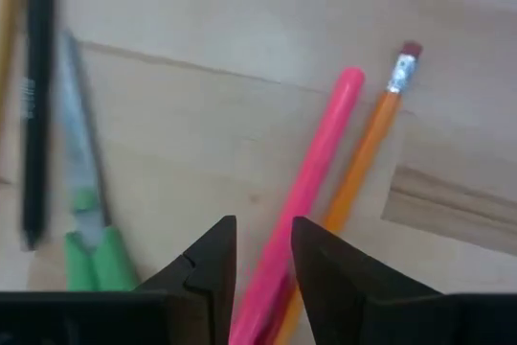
(1) Does the green scissors lie left or right of the jaws? Answer in a sentence.
Solution: With respect to the fingers, the green scissors is located on the left.
(2) You're looking through the wrist camera. How would you move to aim straight at the pencil @ (382, 118) (meters)? Answer in a sentence.
Solution: Lining the jaws up with the pencil @ (382, 118) requires a translation of 0.049 metres right and 0.033 metres up.
(3) which direction should the robot hand go, and how much, to face the pink pen straight on
(Unit: meters) Answer in a sentence.
Solution: To aim the arm at the pink pen, jog it 0.005 metres right and 0.030 metres down.
(4) Quick check: fingertips to the pencil @ (382, 118), along the approach axis, how far (meters)? Answer in a sentence.
Solution: Along where the gripper points, the separation between its tips and the pencil @ (382, 118) is 0.028 metres.
(5) Give the up/down error between the gripper's forward axis and the green scissors, measured in the wrist camera view. (Unit: meters) Answer in a sentence.
Solution: Measured in the wrist cam image, the green scissors's vertical distance from the end effector's aim line is 0.035 metres down.
(6) Would a 0.01 metres advance of the TCP along its approach vector fall short of the green scissors?
Solution: Yes
